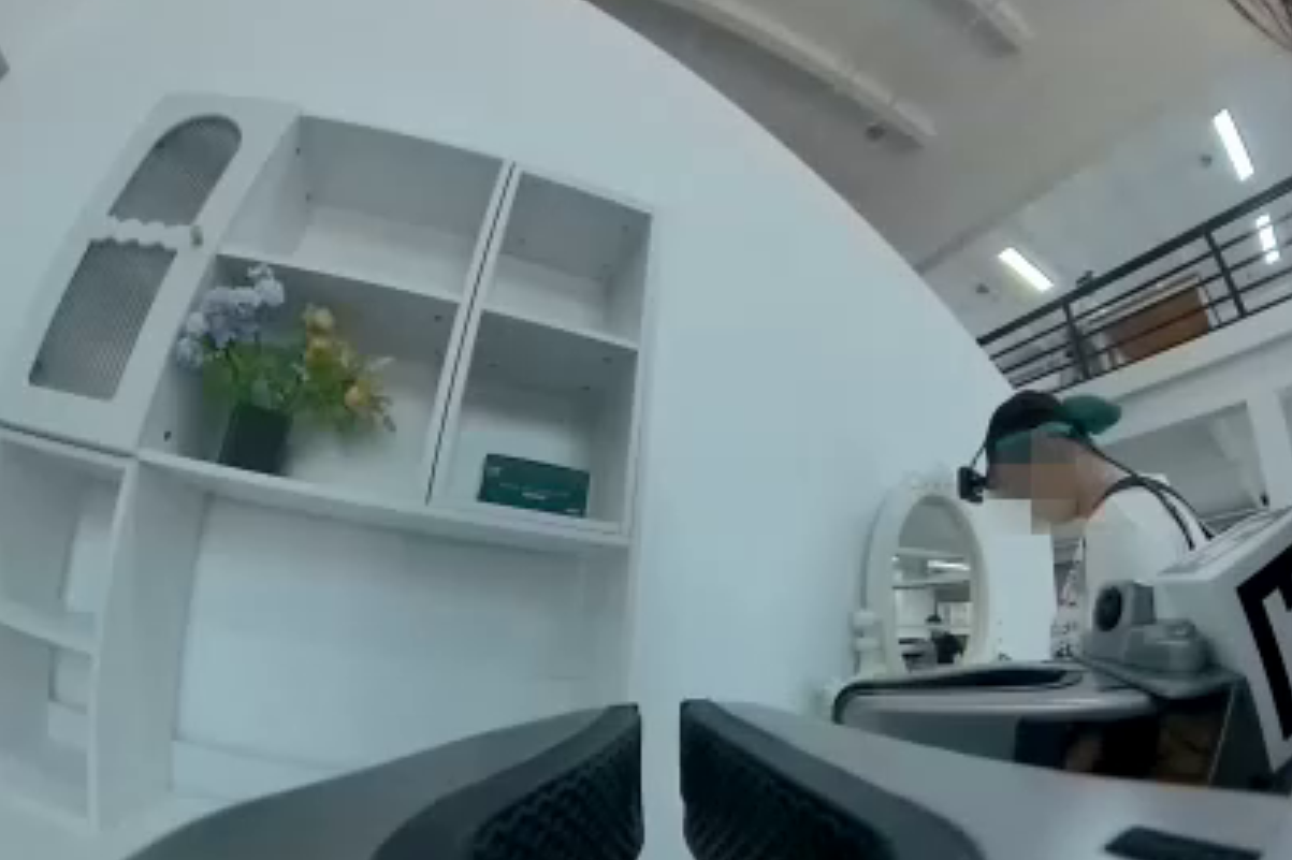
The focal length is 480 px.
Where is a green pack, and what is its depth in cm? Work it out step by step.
Position in the image: (536, 487)
Opposite edges: (483, 477), (588, 493)
Span in pixels = √((588 − 483)² + (493 − 477)²) = 106 px
True span ≈ 15.6 cm
Distance from the camera = focal length × true span / span in pixels = 480 × 15.6 / 106 = 70.6 cm
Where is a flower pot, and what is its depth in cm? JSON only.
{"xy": [272, 384], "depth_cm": 62.4}
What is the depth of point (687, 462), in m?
1.055
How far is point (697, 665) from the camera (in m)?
0.952
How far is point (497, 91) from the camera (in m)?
1.099
